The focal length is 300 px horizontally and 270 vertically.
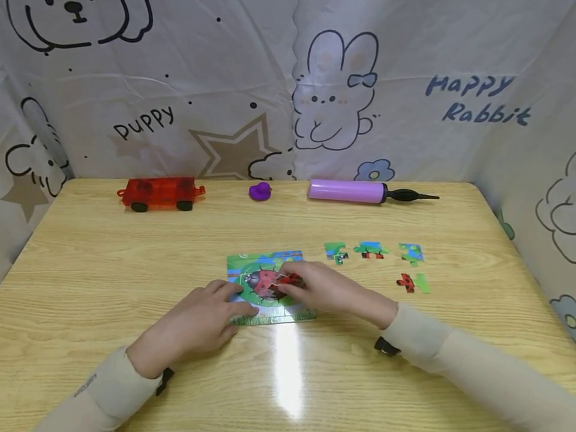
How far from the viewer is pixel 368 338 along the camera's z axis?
0.495 meters

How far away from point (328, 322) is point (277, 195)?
1.066 ft

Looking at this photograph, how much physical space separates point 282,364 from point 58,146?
0.713m

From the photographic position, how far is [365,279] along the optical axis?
1.863 feet

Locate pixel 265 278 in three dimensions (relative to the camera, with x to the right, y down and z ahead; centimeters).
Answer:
(-4.3, 12.9, 55.0)

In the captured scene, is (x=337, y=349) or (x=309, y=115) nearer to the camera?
(x=337, y=349)

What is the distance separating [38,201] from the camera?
587 mm

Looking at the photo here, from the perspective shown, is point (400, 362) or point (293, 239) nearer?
point (400, 362)

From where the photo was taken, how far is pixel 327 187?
2.188 feet

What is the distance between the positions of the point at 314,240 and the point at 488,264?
32.9 cm

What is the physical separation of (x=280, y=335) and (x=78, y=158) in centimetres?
62.7

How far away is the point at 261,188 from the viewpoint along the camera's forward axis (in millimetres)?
670

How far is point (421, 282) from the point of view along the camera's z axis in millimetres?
574

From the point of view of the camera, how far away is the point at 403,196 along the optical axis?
685mm

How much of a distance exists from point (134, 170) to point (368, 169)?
559 millimetres

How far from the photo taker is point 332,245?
61.2 cm

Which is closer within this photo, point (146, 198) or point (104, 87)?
point (104, 87)

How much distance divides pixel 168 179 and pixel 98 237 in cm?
20.0

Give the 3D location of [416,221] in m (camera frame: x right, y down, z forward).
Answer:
(0.274, 0.013, 0.671)

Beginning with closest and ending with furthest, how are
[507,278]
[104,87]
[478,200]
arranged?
[104,87] → [507,278] → [478,200]

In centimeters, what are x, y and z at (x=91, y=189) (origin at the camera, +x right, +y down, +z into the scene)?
(-47.2, -7.2, 66.3)

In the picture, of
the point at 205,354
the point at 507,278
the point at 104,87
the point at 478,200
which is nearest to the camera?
the point at 205,354

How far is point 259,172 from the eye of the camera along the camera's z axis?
69.9 cm
